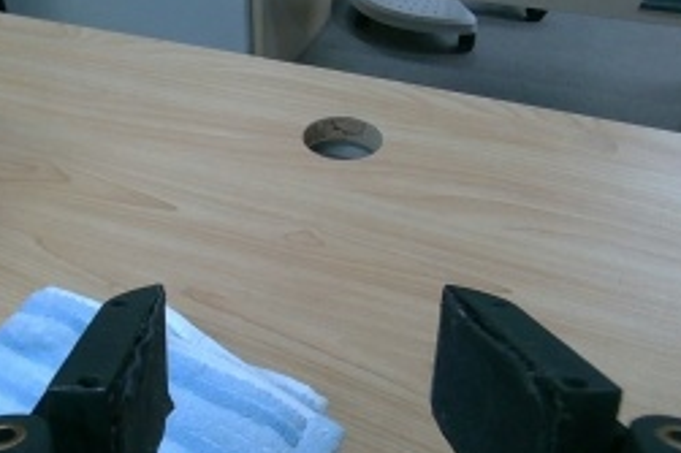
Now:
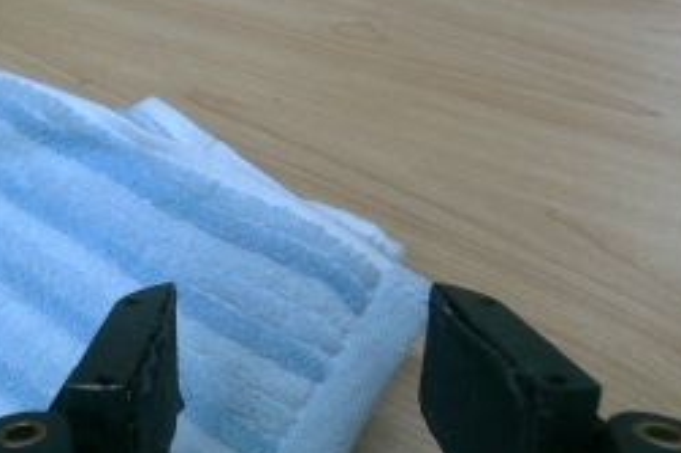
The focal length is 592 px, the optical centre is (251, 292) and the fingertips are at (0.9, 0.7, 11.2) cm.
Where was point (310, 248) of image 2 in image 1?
[263, 406]
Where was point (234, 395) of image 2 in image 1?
out of view
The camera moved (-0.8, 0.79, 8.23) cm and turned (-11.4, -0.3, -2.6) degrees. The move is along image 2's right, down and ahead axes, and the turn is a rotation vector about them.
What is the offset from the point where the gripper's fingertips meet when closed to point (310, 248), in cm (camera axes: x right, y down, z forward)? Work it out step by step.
In image 1: (263, 406)
Lens distortion: small
Without the rotation = (263, 406) rotated by (11.4, 0.3, 2.6) degrees = (263, 287)
Disparity in x = 263 - 310 = -47 px
Pixels from centre = 263 - 251 = 12 px
Depth = (focal length * move right - pixels from centre * move ahead) / disparity = (592 * (-0.8) - 12 * 8.23) / (-47) = (-473.6 - 98.76) / (-47) = -572.36 / (-47) = 12.2 cm
Right of the camera = (x - centre x) * depth / focal length = (310 - 251) * 12.2 / 592 = 1.2 cm
Down from the camera = (y - centre y) * depth / focal length = (248 - 292) * 12.2 / 592 = -0.9 cm
Offset = (right, down, depth) - fingertips = (1.2, -0.9, 12.2) - (0.9, 0.7, 11.2) = (0.3, -1.6, 1.0) cm
Between the fingers? maybe
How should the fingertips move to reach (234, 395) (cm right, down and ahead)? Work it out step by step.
In image 1: out of view, so can't triangulate
Depth ~ 11.4 cm
Right of the camera = (x - centre x) * depth / focal length = (234 - 251) * 11.4 / 592 = -0.3 cm
Down from the camera = (y - centre y) * depth / focal length = (395 - 292) * 11.4 / 592 = 2.0 cm
Offset = (right, down, depth) - fingertips = (-0.3, 2.0, 11.4) - (0.9, 0.7, 11.2) = (-1.2, 1.3, 0.2) cm
Between the fingers? maybe
